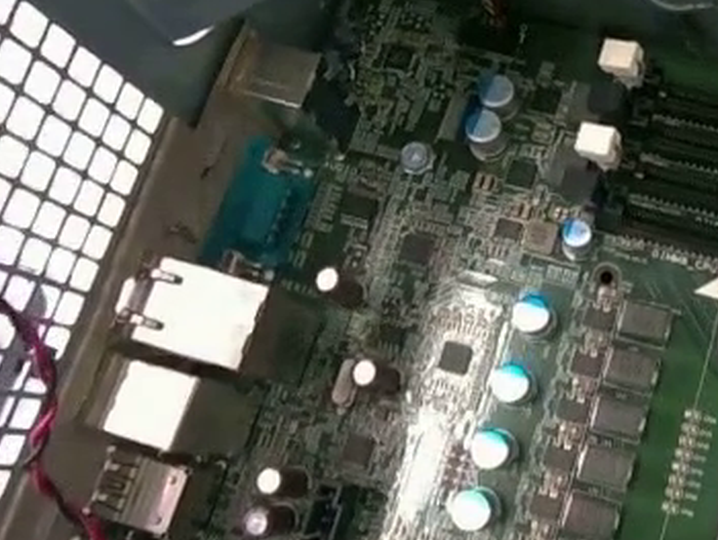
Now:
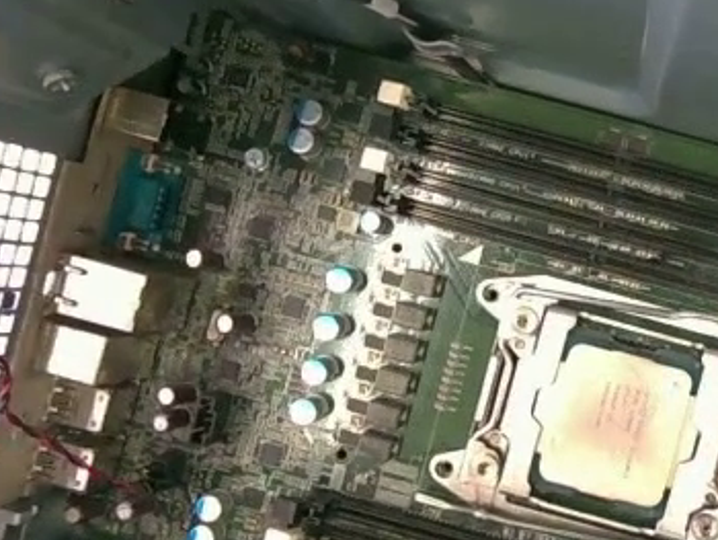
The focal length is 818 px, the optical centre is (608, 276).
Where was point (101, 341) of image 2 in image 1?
[188, 386]
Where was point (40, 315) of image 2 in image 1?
[105, 341]
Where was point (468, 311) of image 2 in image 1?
[710, 365]
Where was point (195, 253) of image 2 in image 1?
[330, 273]
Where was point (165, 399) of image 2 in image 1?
[267, 485]
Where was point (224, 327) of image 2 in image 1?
[363, 378]
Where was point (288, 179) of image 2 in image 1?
[457, 185]
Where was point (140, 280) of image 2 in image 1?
[258, 293]
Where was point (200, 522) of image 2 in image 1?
out of view
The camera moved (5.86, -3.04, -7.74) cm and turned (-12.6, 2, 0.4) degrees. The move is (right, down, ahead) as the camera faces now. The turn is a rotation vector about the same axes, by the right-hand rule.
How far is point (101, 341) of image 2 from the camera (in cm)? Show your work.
Match in image 1: (188, 386)
Lens distortion: small
Without the rotation = (188, 386) rotated by (12.6, -2, -0.4) degrees = (154, 209)
Disparity in y = 209 - 341 = -132 px
Pixels from centre = 209 - 276 = -67 px
Depth = (focal length · move down - pixels from centre · move ahead) / disparity = (818 · (-3.04) - (-67) · (-7.74)) / (-132) = (-2486.72 - 518.58) / (-132) = -3005.3 / (-132) = 22.8 cm
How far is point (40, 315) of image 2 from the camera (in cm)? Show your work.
Match in image 1: (105, 341)
Lens distortion: too large to triangulate
Depth ≈ 22.2 cm
